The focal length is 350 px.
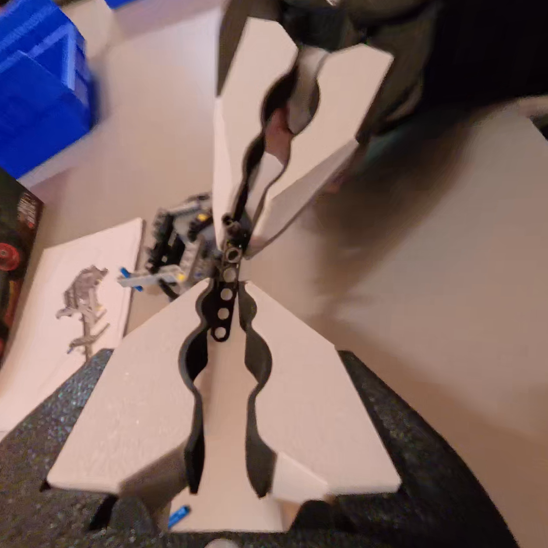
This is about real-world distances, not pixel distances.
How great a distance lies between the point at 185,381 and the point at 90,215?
0.335 m

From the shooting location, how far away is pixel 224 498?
0.175m

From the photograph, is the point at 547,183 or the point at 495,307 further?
the point at 547,183

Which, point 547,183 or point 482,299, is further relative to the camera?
point 547,183

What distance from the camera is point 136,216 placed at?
0.329 meters

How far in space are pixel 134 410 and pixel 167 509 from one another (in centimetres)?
14.3

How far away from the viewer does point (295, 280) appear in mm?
240

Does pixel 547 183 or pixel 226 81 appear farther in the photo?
pixel 547 183

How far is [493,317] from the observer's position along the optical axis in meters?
0.195

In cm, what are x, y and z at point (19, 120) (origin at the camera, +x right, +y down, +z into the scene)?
(-30.3, -17.9, 40.4)

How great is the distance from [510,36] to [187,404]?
0.945ft

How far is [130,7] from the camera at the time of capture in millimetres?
640

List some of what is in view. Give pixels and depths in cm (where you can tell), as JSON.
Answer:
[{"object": "small black pin", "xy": [232, 224], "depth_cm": 14.1}, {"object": "table", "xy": [441, 310], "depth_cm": 20.4}, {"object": "partly built grey model", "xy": [180, 241]}, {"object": "black perforated beam", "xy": [226, 300], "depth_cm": 13.9}, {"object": "open instruction booklet", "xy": [86, 300], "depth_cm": 28.8}]

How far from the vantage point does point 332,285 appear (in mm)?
231

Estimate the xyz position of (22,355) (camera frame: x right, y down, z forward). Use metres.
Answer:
(-0.222, 0.072, 0.273)

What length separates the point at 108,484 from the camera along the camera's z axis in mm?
55

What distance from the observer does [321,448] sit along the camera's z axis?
0.224 feet

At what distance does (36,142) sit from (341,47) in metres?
0.417
